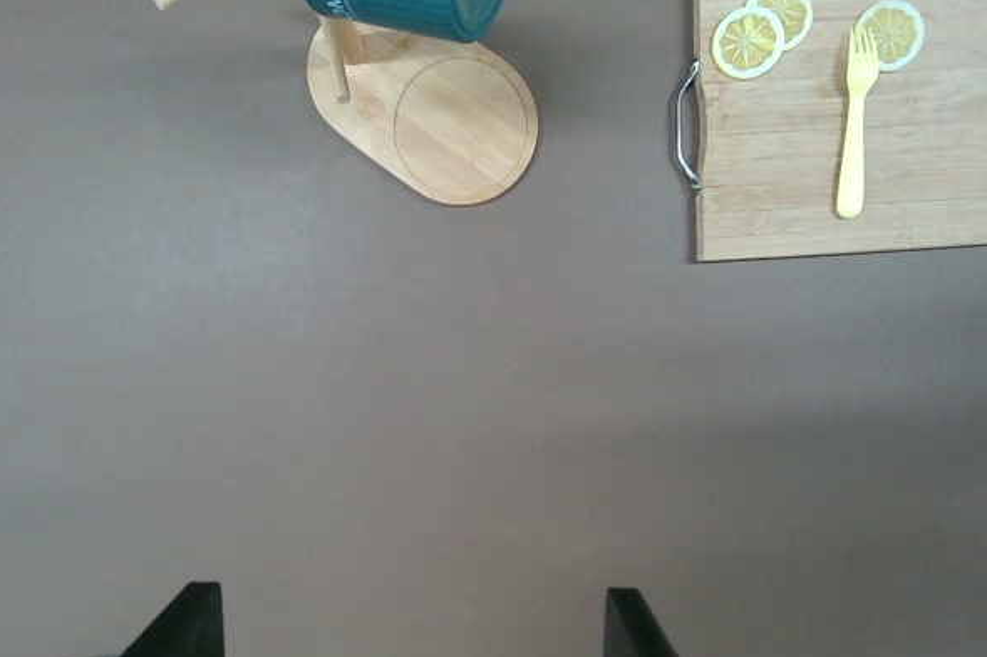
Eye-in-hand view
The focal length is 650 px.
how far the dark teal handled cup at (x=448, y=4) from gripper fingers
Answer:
The fingertips are 29.8 centimeters from the dark teal handled cup at (x=448, y=4).
